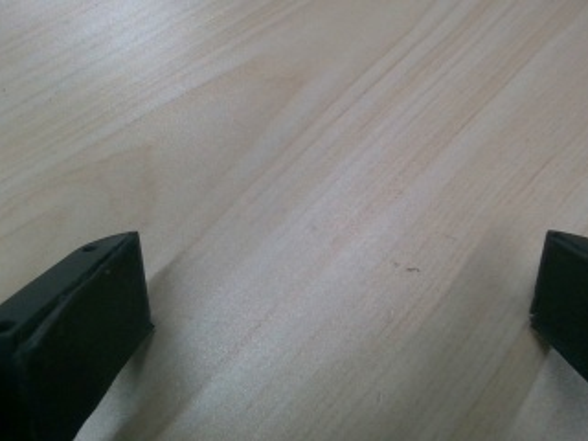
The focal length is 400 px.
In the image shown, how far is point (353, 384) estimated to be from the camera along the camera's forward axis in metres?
0.089

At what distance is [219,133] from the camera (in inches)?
4.78

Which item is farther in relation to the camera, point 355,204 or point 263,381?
point 355,204

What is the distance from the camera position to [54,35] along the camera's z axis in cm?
14.2

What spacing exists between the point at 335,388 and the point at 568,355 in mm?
48

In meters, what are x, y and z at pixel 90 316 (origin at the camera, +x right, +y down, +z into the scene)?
(-0.033, 0.016, 0.064)

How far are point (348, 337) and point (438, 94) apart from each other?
8.4 centimetres

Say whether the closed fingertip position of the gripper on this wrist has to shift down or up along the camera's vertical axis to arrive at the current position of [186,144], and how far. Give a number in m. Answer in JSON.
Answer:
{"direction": "up", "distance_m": 0.029}

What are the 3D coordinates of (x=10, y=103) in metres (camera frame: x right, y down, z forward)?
(-0.091, -0.037, 0.127)

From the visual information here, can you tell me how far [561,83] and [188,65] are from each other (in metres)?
0.125

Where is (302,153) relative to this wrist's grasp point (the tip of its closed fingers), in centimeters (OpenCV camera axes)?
(-0.9, -2.6, 0.6)

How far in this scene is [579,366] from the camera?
0.072 meters

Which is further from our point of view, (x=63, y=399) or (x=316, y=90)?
(x=316, y=90)

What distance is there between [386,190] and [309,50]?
0.197 ft

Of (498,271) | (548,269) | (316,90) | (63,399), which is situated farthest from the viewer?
(316,90)

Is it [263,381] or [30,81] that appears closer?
[263,381]

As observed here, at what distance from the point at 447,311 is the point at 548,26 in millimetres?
118

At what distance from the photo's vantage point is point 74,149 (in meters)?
0.119

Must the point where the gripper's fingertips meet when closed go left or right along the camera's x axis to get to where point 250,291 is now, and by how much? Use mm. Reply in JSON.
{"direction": "left", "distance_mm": 23}

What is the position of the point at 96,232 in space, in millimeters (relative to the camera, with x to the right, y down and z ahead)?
(-53, 3, 107)

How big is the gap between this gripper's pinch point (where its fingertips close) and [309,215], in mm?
11

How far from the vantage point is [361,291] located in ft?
0.325

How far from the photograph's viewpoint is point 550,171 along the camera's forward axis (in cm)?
11.5

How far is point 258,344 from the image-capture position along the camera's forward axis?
0.094 metres

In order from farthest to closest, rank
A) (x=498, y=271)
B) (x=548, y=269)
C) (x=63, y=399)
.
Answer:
(x=498, y=271) > (x=548, y=269) > (x=63, y=399)

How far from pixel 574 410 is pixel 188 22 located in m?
0.163

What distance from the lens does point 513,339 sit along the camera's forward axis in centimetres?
9.4
